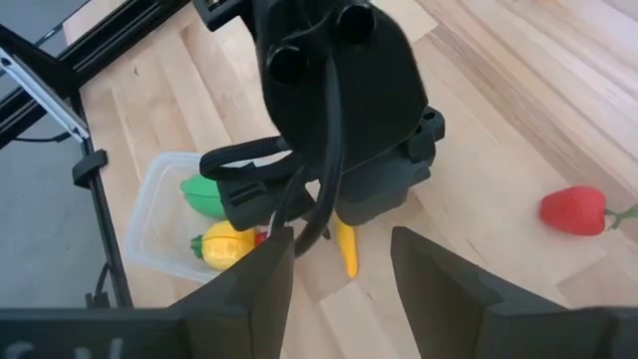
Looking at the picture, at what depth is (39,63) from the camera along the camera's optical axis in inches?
19.03

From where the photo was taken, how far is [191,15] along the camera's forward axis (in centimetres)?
49.9

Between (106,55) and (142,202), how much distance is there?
1.031ft

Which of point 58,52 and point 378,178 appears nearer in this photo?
point 378,178

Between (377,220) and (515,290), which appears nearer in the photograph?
(515,290)

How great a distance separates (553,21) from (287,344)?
16.16 inches

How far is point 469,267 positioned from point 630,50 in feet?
1.178

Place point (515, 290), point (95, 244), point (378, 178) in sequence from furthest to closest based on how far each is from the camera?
point (95, 244) → point (378, 178) → point (515, 290)

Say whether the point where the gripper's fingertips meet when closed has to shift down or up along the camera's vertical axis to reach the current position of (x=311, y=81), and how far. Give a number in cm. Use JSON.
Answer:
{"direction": "up", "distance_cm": 5.5}

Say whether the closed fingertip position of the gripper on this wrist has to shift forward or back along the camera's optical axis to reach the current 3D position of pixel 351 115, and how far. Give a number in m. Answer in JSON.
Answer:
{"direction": "forward", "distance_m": 0.018}

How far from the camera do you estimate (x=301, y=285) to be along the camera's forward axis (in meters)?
0.315

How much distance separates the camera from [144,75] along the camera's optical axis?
0.493 metres

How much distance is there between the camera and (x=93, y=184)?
453 mm

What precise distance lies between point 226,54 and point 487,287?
46.2 cm

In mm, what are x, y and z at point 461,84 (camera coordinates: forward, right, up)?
(331, 148, 100)

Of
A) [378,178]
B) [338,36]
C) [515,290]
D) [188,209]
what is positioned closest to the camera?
[515,290]

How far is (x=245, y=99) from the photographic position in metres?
0.413

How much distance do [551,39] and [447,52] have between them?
0.317 feet

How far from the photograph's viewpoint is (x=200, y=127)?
16.65 inches

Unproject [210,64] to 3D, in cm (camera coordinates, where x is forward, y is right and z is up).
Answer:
(45.3, -14.9, 16.5)

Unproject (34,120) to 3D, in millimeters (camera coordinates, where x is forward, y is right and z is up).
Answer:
(542, -478, 104)

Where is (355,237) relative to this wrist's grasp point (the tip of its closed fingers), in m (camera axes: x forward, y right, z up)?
(0.205, 0.027, -0.036)

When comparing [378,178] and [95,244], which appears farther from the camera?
[95,244]

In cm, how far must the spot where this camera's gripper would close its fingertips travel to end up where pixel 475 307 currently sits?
5.2

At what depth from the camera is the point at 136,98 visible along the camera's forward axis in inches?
19.00

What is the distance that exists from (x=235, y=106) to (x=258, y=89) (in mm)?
37

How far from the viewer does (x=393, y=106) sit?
129 mm
